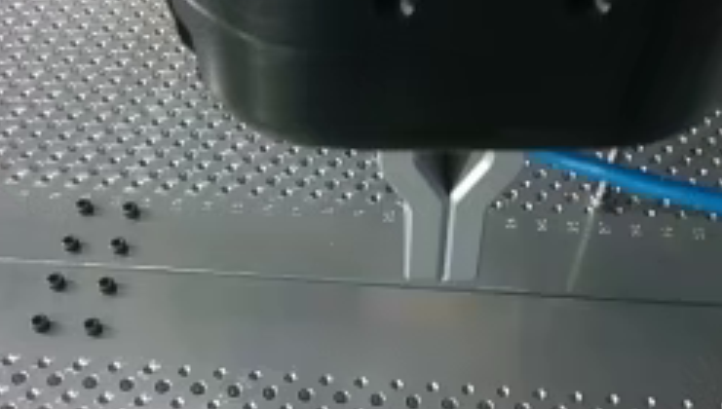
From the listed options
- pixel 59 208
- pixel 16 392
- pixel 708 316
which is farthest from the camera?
pixel 59 208

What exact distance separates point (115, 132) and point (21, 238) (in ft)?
0.34

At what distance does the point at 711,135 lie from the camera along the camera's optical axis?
62.9cm

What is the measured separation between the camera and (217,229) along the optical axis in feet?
1.87

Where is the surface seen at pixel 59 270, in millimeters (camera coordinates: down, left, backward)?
(40, 184, -548)

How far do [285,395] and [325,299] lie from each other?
0.225 feet

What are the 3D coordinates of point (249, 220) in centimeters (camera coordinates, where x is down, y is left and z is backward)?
(1.0, 7.2, -57.5)

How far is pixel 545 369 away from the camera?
19.84 inches

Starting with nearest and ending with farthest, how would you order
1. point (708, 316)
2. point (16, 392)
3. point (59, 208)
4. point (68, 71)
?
point (16, 392) → point (708, 316) → point (59, 208) → point (68, 71)

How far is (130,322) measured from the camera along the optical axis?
52.3cm

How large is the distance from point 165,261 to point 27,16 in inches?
11.13

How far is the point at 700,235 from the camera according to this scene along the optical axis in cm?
57.0

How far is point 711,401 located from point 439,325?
15.7 centimetres

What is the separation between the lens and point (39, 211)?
0.58 meters

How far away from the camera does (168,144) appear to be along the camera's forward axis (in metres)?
0.62

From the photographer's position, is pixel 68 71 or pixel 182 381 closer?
pixel 182 381

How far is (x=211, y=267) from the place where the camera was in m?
0.55

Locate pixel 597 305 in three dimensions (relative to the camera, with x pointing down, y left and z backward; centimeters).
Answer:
(6.1, -14.3, -53.4)

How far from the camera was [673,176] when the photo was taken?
0.60 meters

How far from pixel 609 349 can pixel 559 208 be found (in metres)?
0.11

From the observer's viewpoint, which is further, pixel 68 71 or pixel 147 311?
pixel 68 71

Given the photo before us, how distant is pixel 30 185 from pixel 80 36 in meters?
0.16

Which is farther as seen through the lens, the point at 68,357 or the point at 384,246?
the point at 384,246
